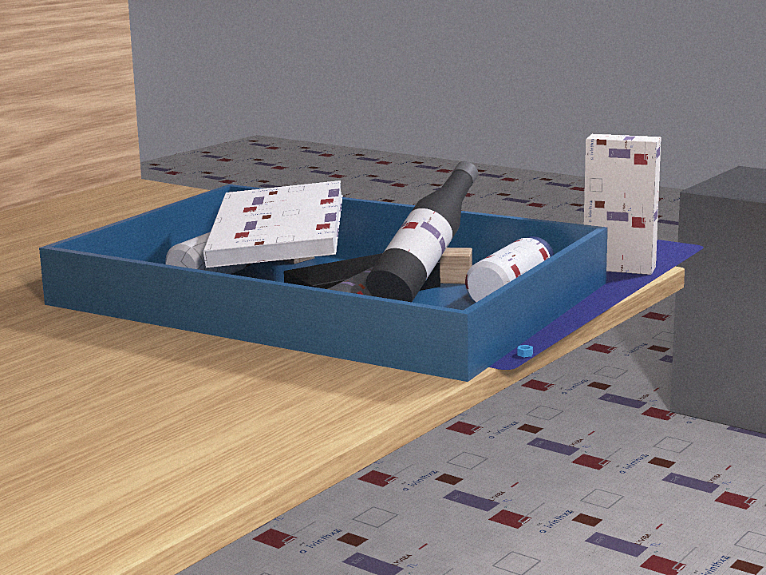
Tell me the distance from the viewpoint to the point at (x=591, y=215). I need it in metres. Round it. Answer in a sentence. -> Seen from the camera, the point at (x=591, y=215) lies at a depth of 1.8 metres.
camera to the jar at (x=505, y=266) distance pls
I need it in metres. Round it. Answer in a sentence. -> The camera sees the jar at (x=505, y=266) at a depth of 1.6 metres.
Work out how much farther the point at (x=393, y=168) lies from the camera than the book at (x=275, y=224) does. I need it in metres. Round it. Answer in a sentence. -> The point at (x=393, y=168) is more remote from the camera than the book at (x=275, y=224) by 5.2 metres.
